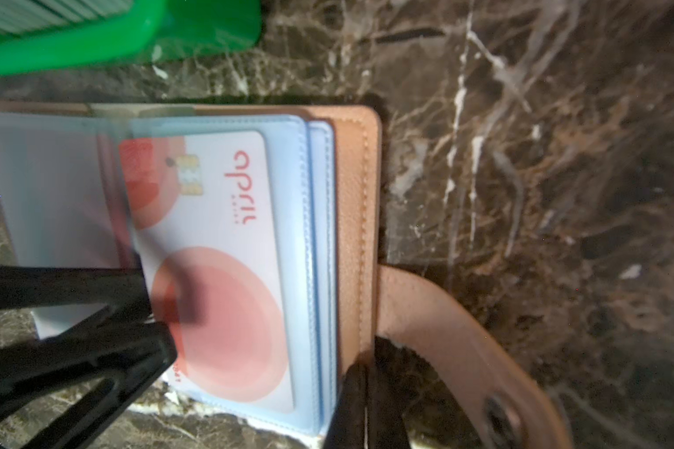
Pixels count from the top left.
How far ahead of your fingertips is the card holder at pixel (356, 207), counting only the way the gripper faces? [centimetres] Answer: 0.9 cm
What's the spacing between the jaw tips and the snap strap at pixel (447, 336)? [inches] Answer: 1.3 in
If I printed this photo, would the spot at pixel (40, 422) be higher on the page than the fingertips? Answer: no
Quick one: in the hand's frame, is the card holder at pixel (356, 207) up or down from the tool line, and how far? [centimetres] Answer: 5.1 cm up
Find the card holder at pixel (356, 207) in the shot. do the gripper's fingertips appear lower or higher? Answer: lower
